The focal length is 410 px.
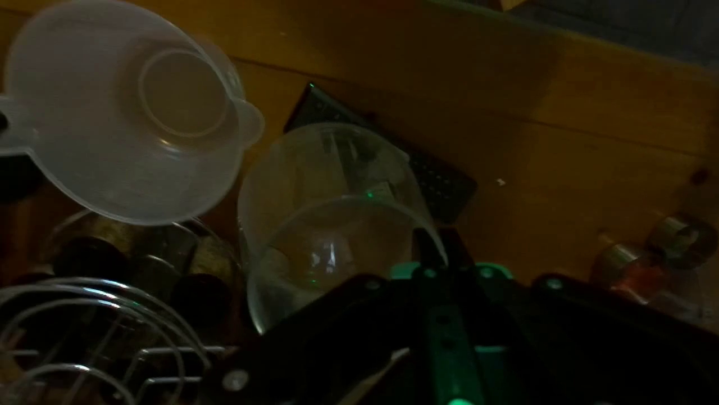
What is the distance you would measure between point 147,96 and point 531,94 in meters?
0.349

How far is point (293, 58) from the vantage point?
357 mm

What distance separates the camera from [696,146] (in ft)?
1.452

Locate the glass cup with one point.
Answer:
[331, 236]

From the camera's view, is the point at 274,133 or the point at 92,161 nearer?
the point at 92,161

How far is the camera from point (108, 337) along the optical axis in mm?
278

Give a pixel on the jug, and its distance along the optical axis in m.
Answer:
[73, 113], 0.286 m

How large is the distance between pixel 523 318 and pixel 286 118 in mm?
317

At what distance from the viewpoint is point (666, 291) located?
47.8 centimetres

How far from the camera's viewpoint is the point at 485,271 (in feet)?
0.424

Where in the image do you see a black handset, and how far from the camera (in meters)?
(444, 192), 0.396 meters

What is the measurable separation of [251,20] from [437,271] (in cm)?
29.7

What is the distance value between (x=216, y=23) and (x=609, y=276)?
0.486m

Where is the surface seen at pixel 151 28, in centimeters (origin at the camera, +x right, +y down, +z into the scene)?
(-13.3, -11.1, 26.1)

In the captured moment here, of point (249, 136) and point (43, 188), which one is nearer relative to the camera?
point (249, 136)

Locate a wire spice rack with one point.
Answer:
(96, 293)

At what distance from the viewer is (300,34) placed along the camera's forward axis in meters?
0.350

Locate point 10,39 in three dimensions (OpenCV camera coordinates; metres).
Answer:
(-0.278, -0.131, 0.326)

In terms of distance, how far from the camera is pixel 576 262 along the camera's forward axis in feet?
1.584

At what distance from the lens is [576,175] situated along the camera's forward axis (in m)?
0.438

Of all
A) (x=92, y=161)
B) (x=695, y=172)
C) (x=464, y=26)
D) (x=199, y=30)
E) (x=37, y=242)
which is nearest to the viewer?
(x=92, y=161)
